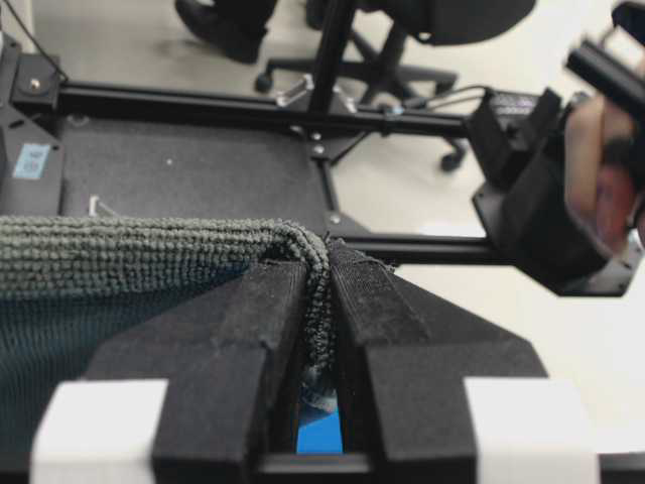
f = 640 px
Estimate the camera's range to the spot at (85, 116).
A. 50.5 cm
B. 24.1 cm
A.

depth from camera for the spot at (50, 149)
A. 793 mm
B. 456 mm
B.

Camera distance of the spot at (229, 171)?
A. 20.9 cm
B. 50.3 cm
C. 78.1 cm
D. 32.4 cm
B.

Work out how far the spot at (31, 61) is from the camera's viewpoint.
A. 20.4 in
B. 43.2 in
A.

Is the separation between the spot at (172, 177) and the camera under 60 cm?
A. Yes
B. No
A.

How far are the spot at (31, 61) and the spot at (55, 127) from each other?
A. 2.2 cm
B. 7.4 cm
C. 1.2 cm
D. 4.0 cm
B.

